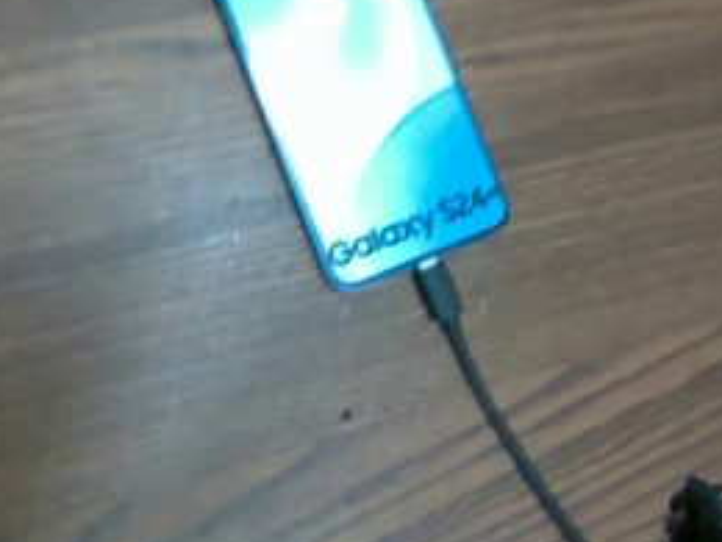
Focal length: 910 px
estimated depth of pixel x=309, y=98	332 mm.
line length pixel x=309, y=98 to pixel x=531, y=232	102 mm.
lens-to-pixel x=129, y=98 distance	319 mm.
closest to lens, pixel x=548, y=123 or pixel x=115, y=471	Pixel x=115, y=471.
